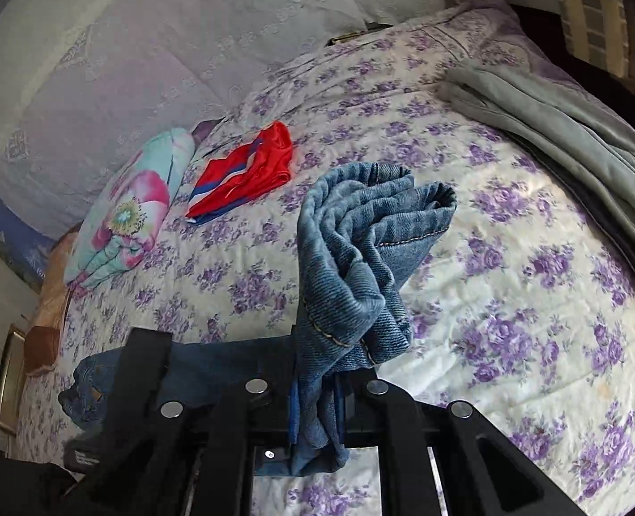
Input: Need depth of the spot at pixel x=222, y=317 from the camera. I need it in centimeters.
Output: 32.9 centimeters.
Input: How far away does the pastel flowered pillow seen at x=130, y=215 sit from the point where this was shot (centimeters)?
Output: 47.3 centimeters.
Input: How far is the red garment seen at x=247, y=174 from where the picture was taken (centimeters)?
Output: 45.3 centimeters.
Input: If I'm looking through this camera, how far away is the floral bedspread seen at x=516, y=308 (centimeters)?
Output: 19.4 centimeters.
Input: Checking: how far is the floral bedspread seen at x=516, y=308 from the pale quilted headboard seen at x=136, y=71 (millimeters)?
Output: 953 millimeters.
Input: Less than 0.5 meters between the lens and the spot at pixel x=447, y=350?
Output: Yes.
